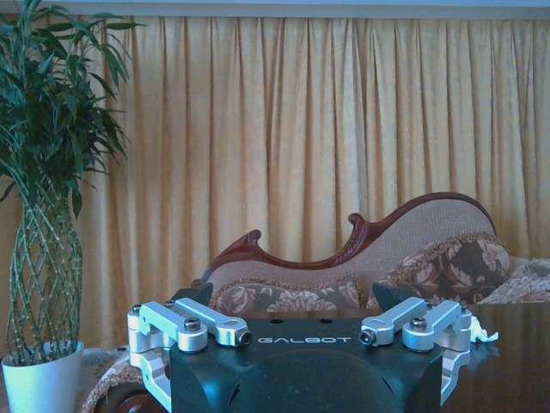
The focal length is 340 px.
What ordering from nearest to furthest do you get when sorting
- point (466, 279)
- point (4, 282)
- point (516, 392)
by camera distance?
point (516, 392) → point (466, 279) → point (4, 282)

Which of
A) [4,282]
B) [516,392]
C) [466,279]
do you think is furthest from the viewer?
[4,282]

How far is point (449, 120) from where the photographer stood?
248.0 centimetres

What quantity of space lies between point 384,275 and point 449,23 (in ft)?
6.63

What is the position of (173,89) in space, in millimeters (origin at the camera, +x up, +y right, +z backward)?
(840, -714, -2333)

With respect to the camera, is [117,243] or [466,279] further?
[117,243]

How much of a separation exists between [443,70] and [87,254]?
2841mm

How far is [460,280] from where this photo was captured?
158.3cm

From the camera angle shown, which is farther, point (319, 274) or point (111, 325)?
point (111, 325)

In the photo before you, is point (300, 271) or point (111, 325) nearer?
point (300, 271)

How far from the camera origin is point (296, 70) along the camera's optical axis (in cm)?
240.0

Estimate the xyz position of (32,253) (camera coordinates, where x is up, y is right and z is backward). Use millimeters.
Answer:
(-205, -1174, -1615)

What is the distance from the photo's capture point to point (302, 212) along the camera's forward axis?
2387mm

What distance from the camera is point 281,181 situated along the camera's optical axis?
2.41 m

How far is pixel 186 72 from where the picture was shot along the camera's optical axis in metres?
2.34

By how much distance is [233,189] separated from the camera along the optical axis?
2.38 metres

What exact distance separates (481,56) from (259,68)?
1.65m

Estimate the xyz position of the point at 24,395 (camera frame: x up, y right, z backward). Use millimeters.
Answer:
(-831, -1135, -1517)

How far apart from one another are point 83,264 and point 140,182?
0.68 m

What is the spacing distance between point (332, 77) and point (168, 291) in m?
1.88

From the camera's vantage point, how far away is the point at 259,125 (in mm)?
2357

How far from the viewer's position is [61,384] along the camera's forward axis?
160.0cm

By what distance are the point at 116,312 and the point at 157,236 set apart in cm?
58.9
